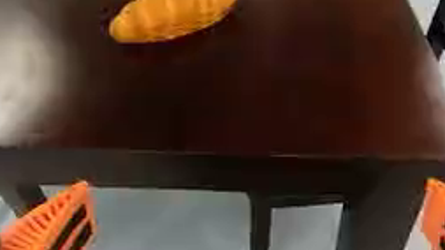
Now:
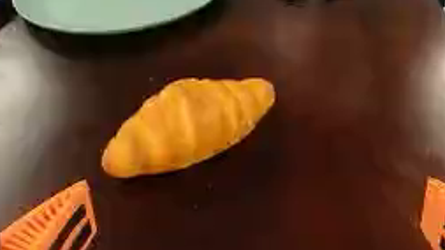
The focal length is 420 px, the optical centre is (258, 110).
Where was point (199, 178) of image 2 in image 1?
[179, 50]
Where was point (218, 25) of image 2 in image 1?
out of view
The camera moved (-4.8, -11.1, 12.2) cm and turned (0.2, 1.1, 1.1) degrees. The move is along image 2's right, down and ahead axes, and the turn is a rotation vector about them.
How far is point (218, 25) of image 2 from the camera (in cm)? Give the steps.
In image 1: out of view, so can't triangulate
Depth ≈ 46.6 cm
